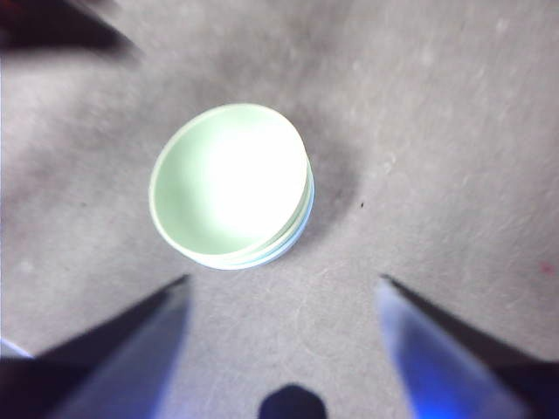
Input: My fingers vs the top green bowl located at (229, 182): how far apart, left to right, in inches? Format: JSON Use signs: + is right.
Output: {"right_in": -2.2}
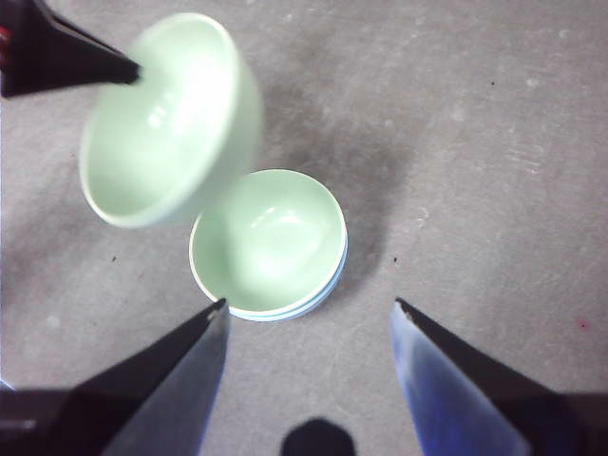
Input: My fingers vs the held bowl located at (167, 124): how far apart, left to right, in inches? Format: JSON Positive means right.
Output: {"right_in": -4.4}
